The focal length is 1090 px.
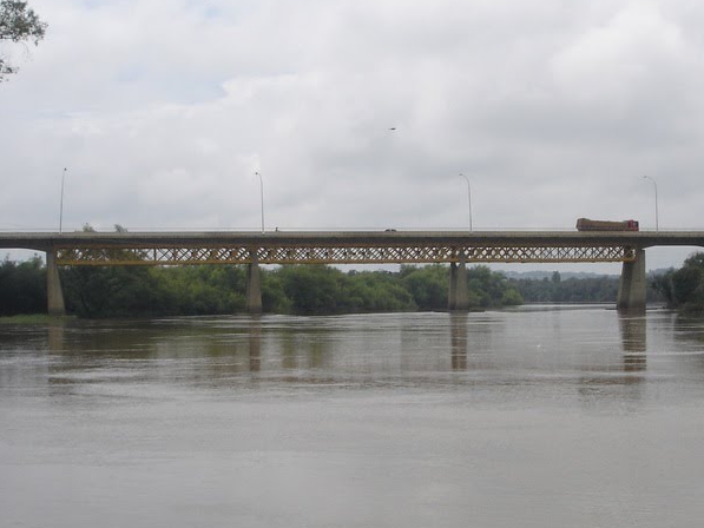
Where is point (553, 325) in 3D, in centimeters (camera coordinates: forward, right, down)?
(7589, 1422, 438)

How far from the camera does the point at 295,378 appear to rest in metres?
28.6

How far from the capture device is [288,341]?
52399 mm

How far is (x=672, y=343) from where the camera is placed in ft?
149

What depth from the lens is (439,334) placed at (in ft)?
201

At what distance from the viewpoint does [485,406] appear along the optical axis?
21.1 metres

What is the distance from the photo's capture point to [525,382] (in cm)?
2655

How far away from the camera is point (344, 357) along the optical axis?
38.1m

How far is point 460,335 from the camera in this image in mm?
59135

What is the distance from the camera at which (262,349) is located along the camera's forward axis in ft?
145

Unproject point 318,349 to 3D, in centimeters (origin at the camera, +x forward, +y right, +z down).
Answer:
(4432, -133, 350)

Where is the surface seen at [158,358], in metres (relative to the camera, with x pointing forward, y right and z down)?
(38.30, -6.74, 3.34)
